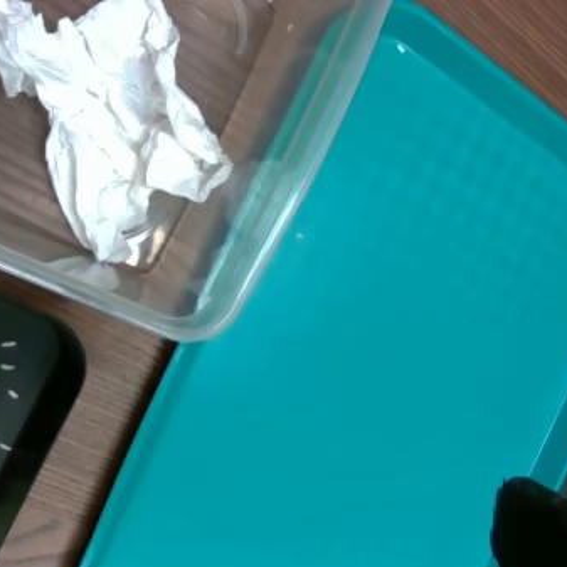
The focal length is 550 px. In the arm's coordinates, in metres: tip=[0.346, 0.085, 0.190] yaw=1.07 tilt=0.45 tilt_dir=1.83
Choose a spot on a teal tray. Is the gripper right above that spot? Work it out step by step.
Teal tray: at (399, 384)
Spot straight below the gripper: (107, 314)
Offset right in the picture ≈ 0.180 m
Offset up in the picture ≈ -0.053 m
Picture right, in the arm's axes = (cos(yaw), sin(yaw)) = (cos(1.07), sin(1.07)) = (0.480, 0.877)
Picture up, in the arm's axes = (-sin(yaw), cos(yaw)) = (-0.877, 0.480)
Move = offset right × picture right + offset up × picture up = 0.180 × (0.480, 0.877) + (-0.053) × (-0.877, 0.480) = (0.133, 0.132) m
Goal = tip + move = (0.346, 0.085) + (0.133, 0.132) = (0.479, 0.217) m
Distance to move = √(0.133² + 0.132²) = 0.187 m
Lined up (within 0.02 m)? 0.187 ≥ 0.02, so no
